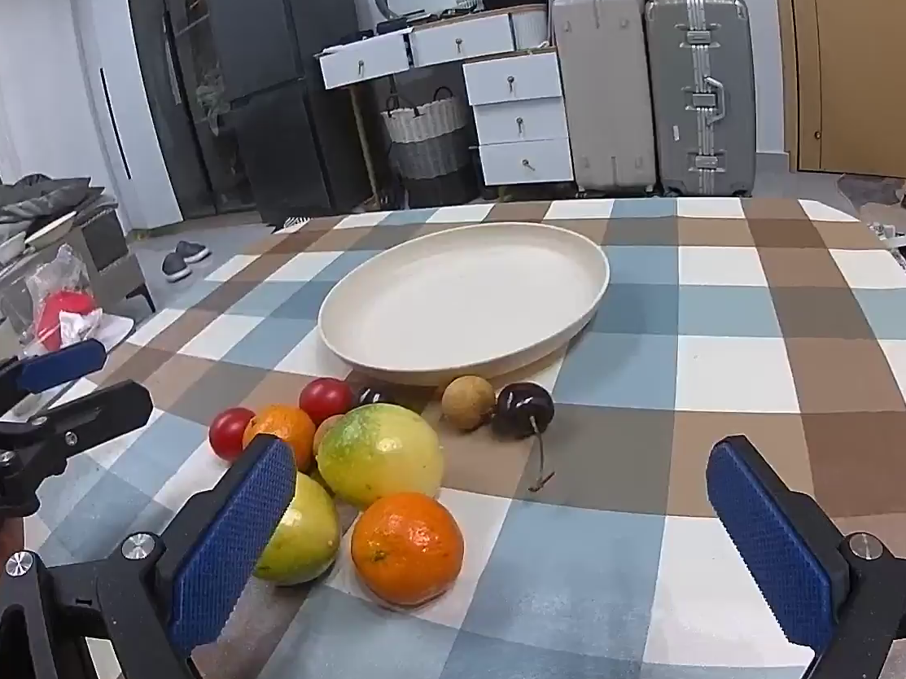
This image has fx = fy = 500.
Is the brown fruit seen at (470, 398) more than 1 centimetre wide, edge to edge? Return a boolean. true
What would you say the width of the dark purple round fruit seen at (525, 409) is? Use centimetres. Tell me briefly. Best guess: 2.7 centimetres.
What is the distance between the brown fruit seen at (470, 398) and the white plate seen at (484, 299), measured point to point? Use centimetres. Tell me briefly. 12.9 centimetres or so.
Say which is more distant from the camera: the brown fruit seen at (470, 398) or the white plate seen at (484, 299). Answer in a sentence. The more distant is the white plate.
